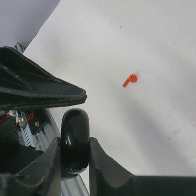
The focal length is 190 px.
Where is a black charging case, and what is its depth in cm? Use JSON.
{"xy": [75, 129], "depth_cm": 12.6}
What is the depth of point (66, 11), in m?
0.576
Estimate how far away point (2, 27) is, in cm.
67.9
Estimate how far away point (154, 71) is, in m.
0.352
